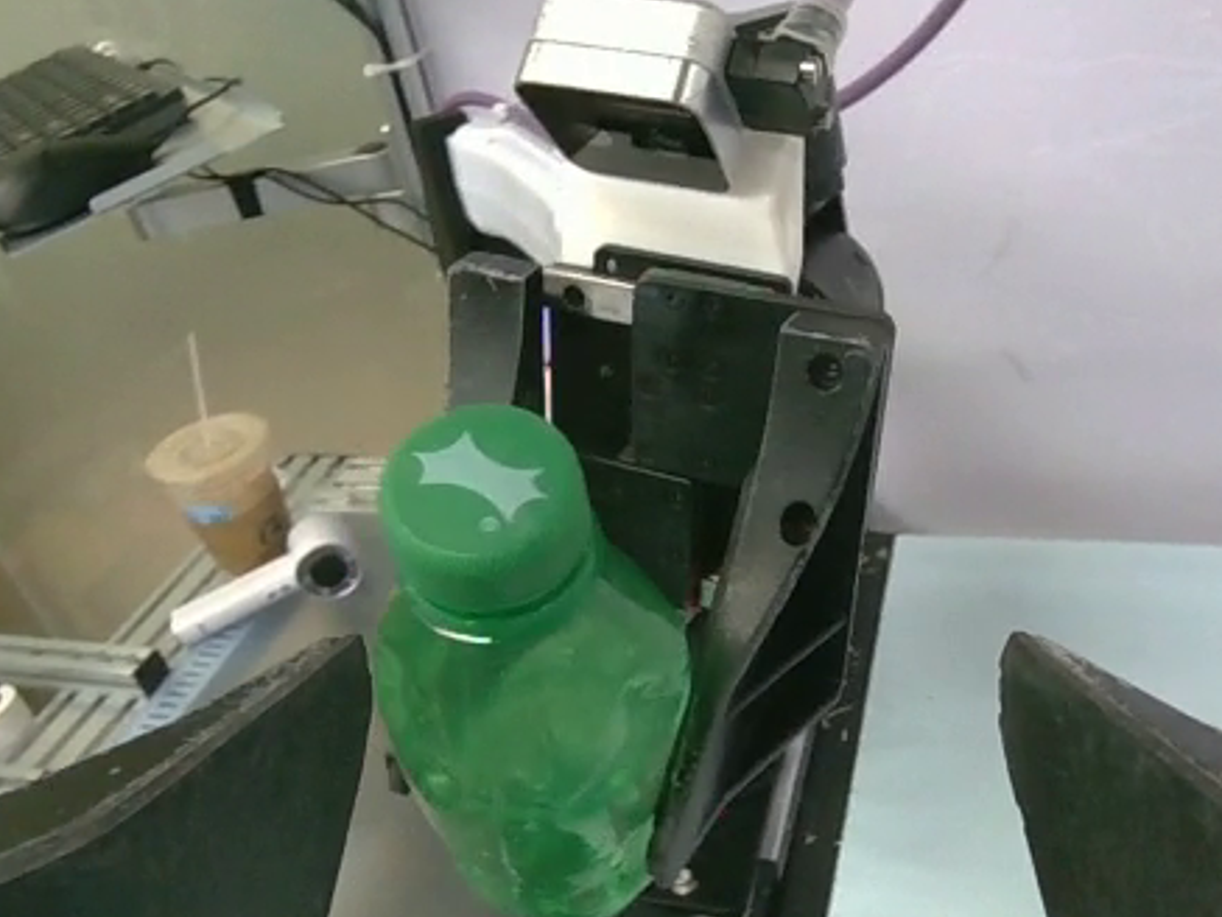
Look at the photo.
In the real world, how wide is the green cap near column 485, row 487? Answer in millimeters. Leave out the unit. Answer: 31
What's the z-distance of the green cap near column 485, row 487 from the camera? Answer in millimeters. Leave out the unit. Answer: 171
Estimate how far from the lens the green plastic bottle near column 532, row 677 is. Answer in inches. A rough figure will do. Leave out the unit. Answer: 7
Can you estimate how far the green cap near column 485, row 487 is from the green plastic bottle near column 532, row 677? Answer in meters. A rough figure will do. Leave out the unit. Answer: 0.03
